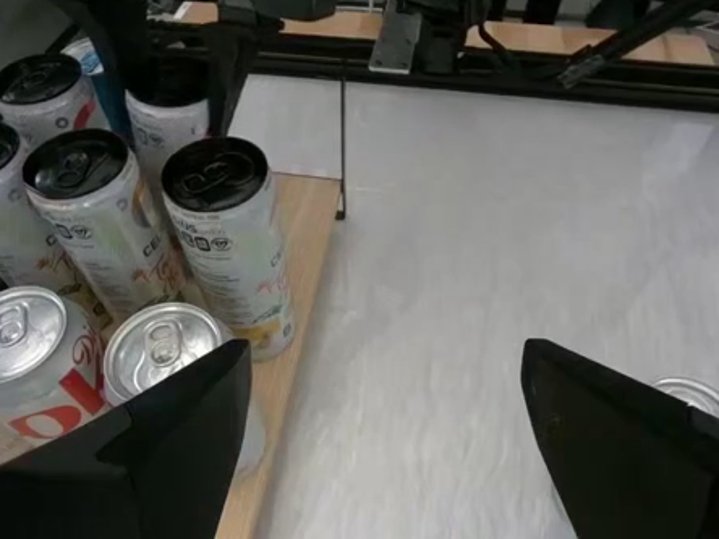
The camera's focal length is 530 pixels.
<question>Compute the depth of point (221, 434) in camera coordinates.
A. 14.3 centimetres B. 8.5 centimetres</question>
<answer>B. 8.5 centimetres</answer>
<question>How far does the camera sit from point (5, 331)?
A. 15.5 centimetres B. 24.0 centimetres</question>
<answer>B. 24.0 centimetres</answer>
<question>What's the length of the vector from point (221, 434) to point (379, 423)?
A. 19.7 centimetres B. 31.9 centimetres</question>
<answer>B. 31.9 centimetres</answer>
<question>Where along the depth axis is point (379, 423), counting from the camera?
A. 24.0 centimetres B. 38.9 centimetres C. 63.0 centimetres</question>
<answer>B. 38.9 centimetres</answer>
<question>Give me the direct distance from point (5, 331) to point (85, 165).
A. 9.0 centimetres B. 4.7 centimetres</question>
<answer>A. 9.0 centimetres</answer>
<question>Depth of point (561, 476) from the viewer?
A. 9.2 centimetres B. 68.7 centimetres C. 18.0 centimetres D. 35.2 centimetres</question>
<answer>A. 9.2 centimetres</answer>
